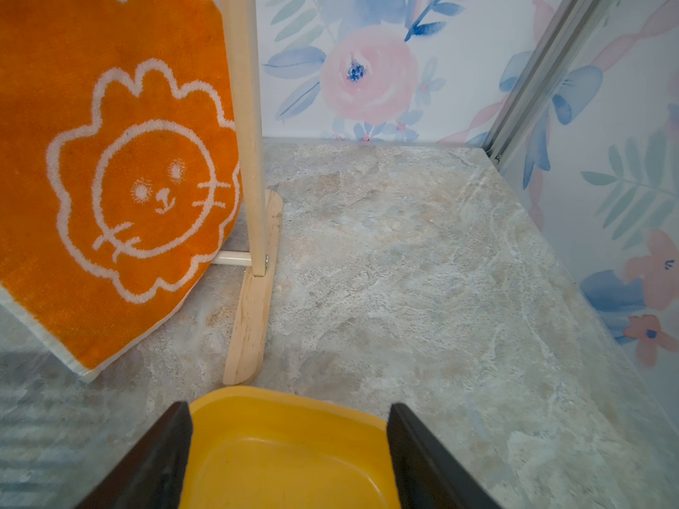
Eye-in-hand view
> How far does the spot at pixel (241,109) sit from the spot at pixel (613,69)? In centimeters, please.
42.5
> Distance of the spot at pixel (466,190) relative to the spot at pixel (160,249)? In centimeters, please.
40.8
> What's the distance from my viewpoint to the spot at pixel (466,190)? In centimeters, please.
44.6
> Nearer to camera: the spot at pixel (613,69), or the spot at pixel (160,249)?
spot at pixel (160,249)
> Can you see whether the spot at pixel (241,109) or the spot at pixel (465,125) is farther from the camera?
spot at pixel (465,125)
